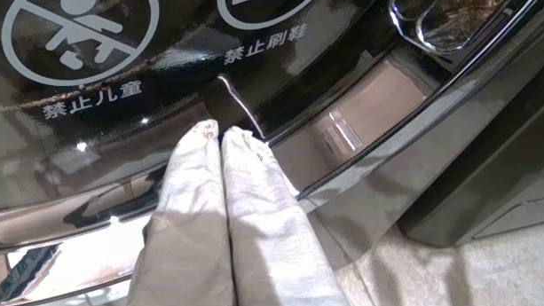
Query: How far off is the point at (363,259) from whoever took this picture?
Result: Roughly 77.8 centimeters
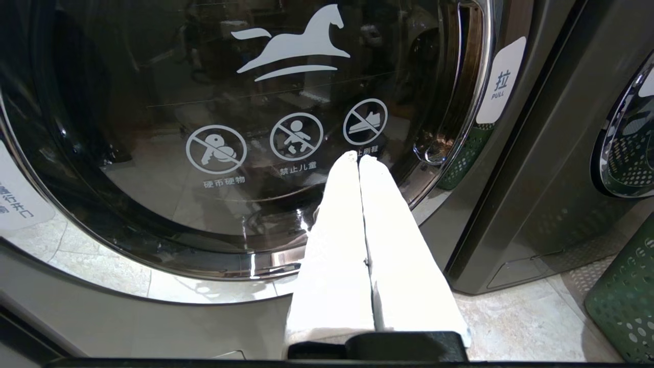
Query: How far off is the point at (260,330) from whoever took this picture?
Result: Roughly 55.7 centimeters
